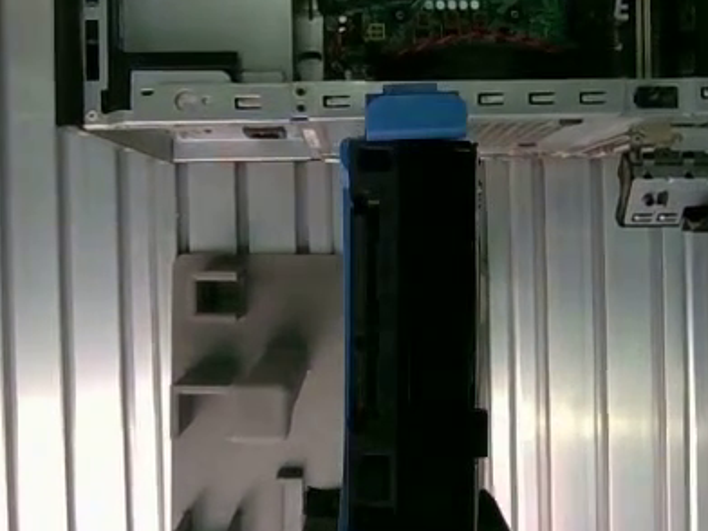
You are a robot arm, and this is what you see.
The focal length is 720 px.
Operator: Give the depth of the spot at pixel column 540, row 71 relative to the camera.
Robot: 12.4 in
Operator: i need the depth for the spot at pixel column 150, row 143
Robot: 16.1 in
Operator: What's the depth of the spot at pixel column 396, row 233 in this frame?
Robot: 5.1 in
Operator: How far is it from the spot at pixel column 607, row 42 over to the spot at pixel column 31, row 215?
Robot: 14.9 in
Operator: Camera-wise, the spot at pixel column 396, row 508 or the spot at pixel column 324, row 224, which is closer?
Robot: the spot at pixel column 396, row 508
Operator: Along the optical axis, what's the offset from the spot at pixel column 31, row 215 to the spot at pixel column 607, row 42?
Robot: -3.2 in
